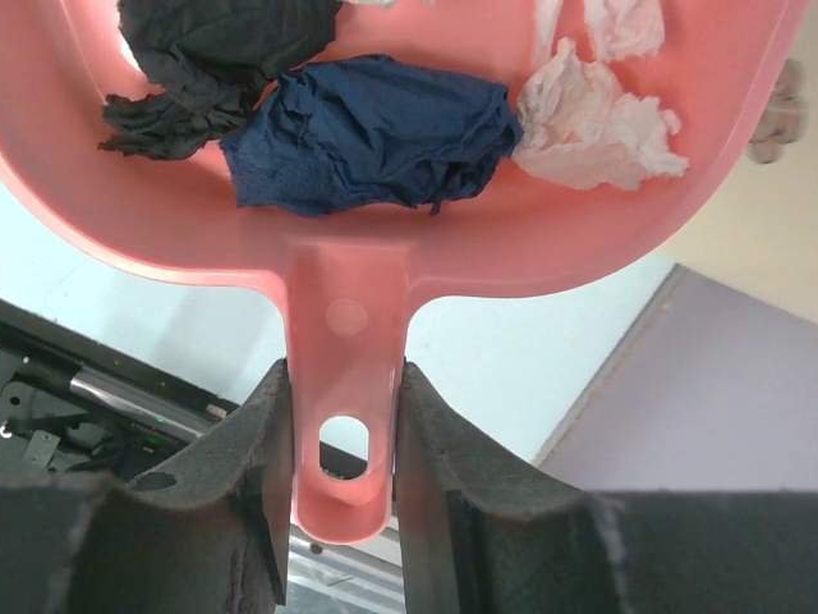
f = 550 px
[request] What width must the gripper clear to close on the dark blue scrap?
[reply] 29 millimetres.
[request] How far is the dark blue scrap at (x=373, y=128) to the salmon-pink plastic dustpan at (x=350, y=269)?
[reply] 29 millimetres.
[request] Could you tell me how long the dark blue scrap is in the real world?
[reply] 61 millimetres.
